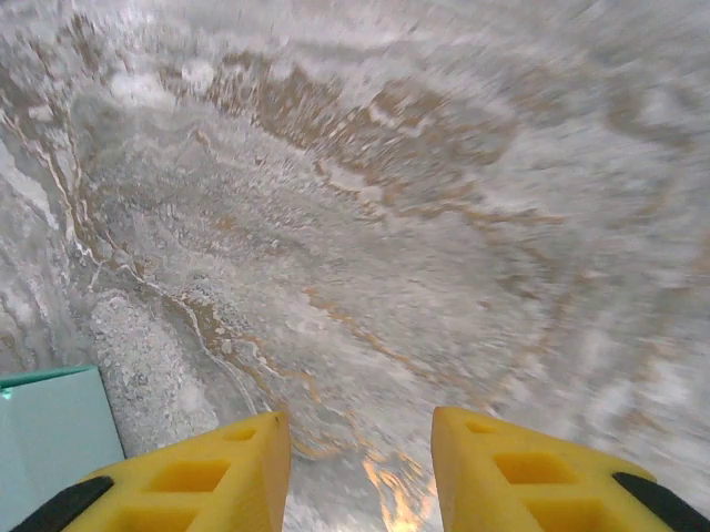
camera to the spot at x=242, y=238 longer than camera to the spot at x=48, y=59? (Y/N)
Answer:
N.
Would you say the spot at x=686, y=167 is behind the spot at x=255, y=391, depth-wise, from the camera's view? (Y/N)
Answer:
N.
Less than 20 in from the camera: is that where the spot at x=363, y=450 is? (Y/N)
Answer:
Y.
